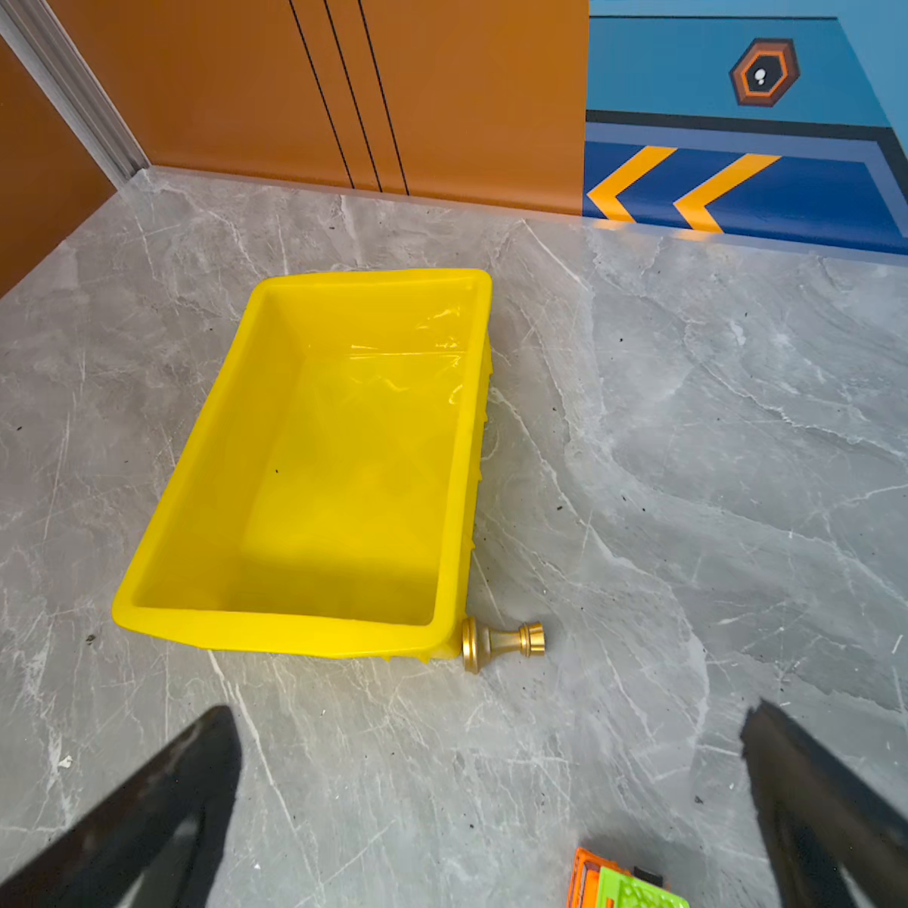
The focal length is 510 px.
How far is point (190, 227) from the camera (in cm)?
57.1
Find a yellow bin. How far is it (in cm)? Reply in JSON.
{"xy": [308, 537], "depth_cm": 35.1}
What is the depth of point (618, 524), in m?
0.331
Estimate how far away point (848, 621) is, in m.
0.285
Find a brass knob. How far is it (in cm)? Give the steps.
Pixel: (485, 641)
Endpoints: (462, 645), (545, 645)
Apparent size = 545 - 462 = 83 px
Actual size ~ 4.7 cm
Depth = focal length * actual size / apparent size = 510 * 4.7 / 83 = 28.9 cm
